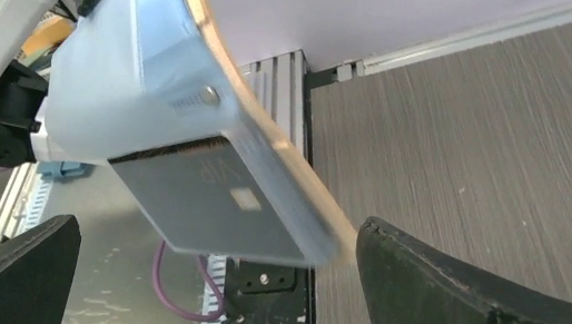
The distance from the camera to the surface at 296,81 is 75 cm.
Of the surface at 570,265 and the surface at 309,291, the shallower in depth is the surface at 570,265.
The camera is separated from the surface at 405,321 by 11 cm.
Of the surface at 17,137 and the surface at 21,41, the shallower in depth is the surface at 21,41.
